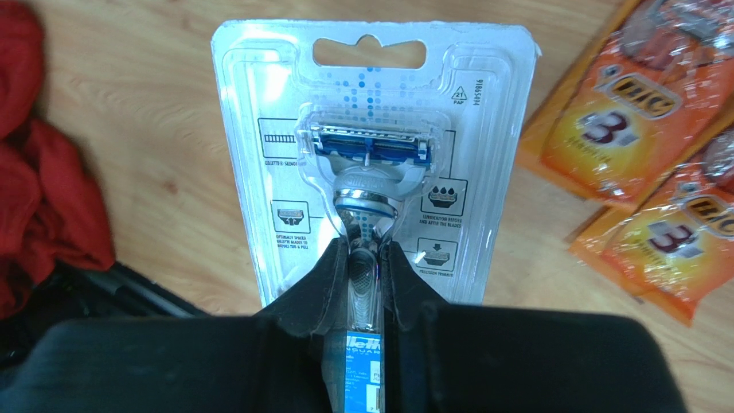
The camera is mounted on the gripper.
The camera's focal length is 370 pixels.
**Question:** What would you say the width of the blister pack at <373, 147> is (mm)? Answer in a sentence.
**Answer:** The blister pack at <373, 147> is roughly 76 millimetres across.

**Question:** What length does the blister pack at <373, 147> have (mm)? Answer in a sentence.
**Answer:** From one end to the other, the blister pack at <373, 147> is roughly 106 millimetres.

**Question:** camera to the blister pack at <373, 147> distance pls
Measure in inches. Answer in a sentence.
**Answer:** The estimated depth of the blister pack at <373, 147> from the camera is 5.1 inches.

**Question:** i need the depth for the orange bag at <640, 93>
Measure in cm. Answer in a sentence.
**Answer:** The range from the camera to the orange bag at <640, 93> is 19.1 centimetres.

